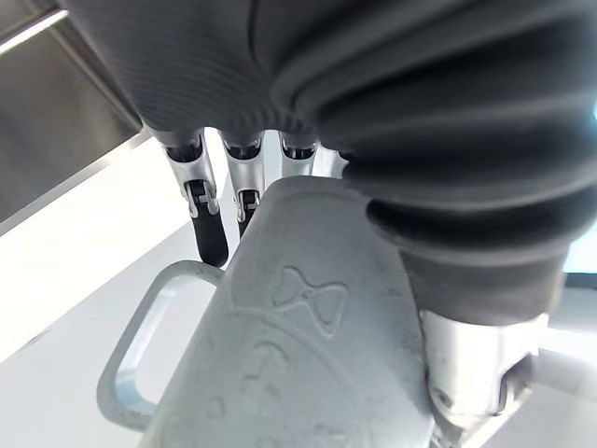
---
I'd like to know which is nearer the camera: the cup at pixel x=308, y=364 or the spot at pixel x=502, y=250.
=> spot at pixel x=502, y=250
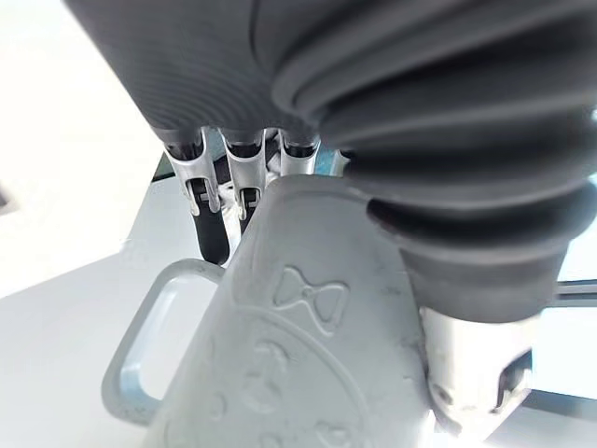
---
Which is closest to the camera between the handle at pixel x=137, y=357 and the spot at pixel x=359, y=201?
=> spot at pixel x=359, y=201
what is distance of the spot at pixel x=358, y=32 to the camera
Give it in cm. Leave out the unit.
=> 4.5
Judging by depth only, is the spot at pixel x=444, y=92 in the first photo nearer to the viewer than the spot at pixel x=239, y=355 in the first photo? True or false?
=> true
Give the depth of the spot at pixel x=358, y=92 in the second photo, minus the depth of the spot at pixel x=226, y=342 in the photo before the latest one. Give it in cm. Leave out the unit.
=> -2.4
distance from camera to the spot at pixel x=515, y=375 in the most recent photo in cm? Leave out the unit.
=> 6.7
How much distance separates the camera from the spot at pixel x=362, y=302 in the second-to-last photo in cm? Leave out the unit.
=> 7.6
